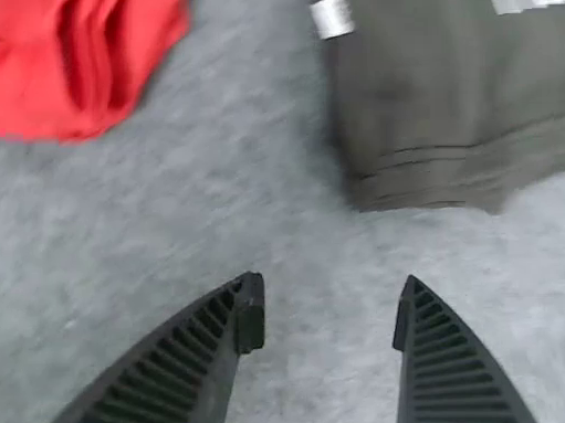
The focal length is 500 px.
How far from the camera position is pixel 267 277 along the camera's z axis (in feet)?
0.754

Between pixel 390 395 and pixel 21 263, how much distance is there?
17.8cm

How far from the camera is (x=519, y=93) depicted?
0.225m

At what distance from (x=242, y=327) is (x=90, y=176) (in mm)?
123

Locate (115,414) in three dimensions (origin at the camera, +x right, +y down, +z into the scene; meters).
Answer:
(-0.028, 0.034, 0.084)

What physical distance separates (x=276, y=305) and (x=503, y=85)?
0.146 metres

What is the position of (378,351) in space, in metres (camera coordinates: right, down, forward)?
(0.047, 0.069, 0.244)

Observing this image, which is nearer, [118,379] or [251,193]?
[118,379]

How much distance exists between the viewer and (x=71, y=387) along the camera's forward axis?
0.213 metres

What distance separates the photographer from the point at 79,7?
0.648 ft

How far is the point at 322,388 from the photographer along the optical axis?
238mm

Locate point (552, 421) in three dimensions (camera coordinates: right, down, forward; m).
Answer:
(0.147, 0.114, 0.268)

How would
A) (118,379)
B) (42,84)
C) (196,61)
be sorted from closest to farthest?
(118,379), (42,84), (196,61)

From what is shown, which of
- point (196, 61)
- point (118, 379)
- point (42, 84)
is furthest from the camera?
point (196, 61)

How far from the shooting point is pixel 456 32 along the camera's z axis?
22.1 cm

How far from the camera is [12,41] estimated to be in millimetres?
197

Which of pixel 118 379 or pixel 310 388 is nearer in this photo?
pixel 118 379

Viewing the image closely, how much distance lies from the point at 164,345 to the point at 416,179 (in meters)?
0.144

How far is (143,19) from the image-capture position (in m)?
0.206

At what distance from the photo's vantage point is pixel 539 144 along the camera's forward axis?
21.9 cm

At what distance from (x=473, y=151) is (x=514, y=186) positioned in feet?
0.089

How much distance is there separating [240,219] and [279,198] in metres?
0.020

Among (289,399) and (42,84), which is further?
(289,399)
